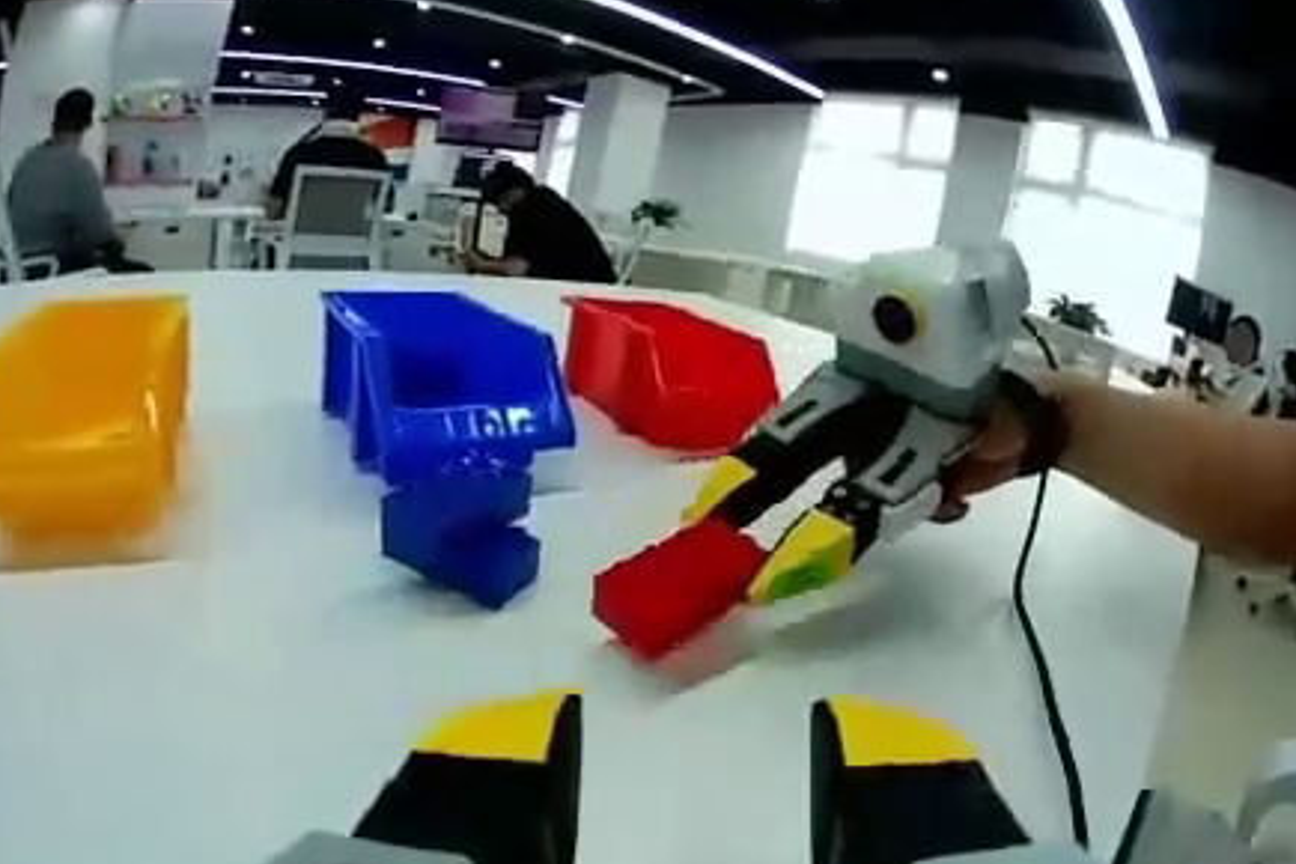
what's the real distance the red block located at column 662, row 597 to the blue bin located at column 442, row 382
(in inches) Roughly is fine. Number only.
11
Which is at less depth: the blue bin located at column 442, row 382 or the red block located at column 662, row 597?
red block
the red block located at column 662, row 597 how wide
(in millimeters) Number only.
35
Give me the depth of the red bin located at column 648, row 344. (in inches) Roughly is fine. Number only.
17
